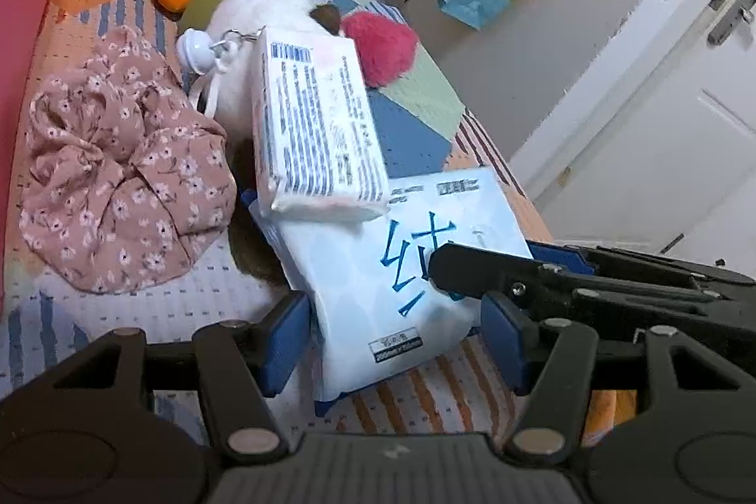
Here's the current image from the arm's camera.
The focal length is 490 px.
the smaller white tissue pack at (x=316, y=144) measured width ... 43 millimeters.
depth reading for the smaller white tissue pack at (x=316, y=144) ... 161 millimeters.
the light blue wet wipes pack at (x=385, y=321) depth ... 165 millimeters.
